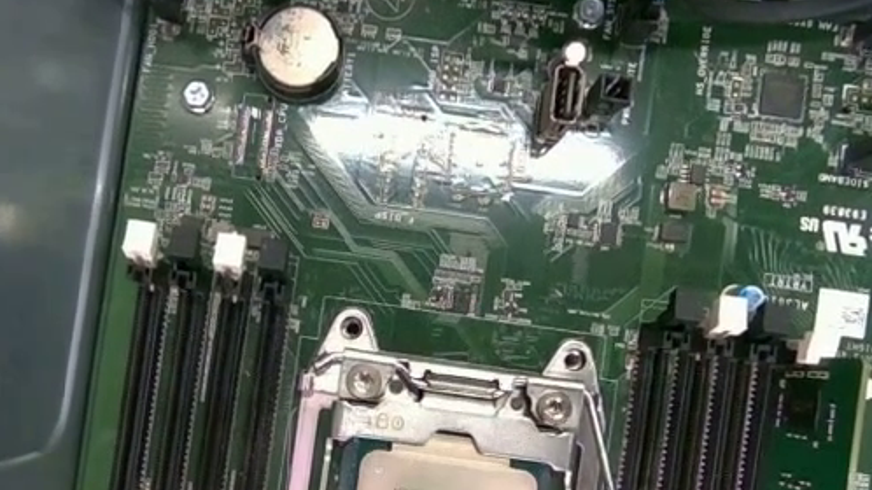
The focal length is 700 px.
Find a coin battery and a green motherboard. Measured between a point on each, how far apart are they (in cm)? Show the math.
Coin battery: at (295, 49), depth ≈ 16.8 cm
Green motherboard: at (408, 182), depth ≈ 17.4 cm
Difference in the image plane ≈ 4.2 cm
Depth difference = 17.4 - 16.8 = 0.6 cm
Straight-line distance = √(difference in the image plane² + depth difference²) = √(4.2² + 0.6²) = 4.2 cm
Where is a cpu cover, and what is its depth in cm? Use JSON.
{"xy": [478, 420], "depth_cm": 16.5}
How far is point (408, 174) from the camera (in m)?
0.174
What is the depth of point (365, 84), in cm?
17.4
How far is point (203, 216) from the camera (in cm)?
17.3
